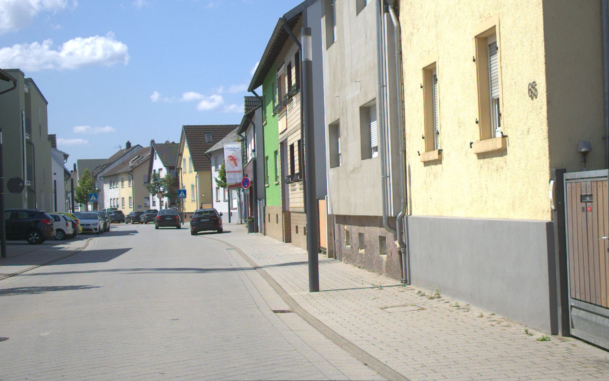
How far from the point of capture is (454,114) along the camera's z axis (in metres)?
15.8

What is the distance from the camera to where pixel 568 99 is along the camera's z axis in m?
11.3

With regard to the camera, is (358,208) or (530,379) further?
(358,208)

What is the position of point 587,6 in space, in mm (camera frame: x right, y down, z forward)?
(2982, -1866, 11360)

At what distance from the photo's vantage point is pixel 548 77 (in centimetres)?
1152

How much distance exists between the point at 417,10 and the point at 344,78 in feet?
25.3

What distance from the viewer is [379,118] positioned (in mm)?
22184

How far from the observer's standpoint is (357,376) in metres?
9.70

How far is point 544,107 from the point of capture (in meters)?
11.7

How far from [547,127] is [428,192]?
6.11 meters

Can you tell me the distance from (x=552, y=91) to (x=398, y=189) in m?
7.88

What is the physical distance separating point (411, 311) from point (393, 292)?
2.76m

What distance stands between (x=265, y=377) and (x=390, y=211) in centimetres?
1078

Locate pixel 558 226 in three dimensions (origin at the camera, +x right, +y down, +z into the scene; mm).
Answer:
(2648, 411, 11239)

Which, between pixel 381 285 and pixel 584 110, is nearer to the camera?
pixel 584 110

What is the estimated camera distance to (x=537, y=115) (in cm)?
1183

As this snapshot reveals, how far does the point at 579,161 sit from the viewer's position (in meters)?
11.3

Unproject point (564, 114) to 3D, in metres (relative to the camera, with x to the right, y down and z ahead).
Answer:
(2.73, -0.74, 11.33)

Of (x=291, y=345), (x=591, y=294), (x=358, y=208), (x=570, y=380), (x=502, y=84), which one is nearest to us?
(x=570, y=380)

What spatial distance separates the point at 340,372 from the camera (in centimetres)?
984

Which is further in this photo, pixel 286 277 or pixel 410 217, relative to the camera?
pixel 286 277

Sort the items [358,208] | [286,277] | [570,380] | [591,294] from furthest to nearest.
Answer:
[358,208] > [286,277] > [591,294] > [570,380]

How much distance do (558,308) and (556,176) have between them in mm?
1357
